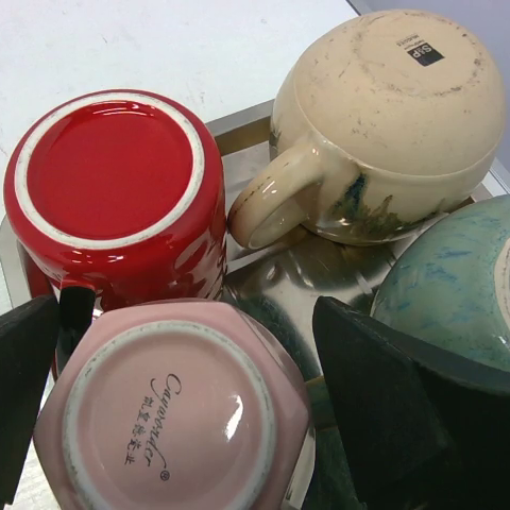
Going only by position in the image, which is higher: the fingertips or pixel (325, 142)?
Pixel (325, 142) is higher in the image.
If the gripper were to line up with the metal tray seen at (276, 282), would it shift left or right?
My answer: right.
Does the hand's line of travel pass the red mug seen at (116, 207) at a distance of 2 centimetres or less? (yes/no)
no
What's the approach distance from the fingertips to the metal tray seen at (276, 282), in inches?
Roughly 2.0 inches ahead of the tips.
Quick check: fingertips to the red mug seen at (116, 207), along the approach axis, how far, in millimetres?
Close to 24 millimetres.
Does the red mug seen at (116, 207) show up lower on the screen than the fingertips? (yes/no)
No.
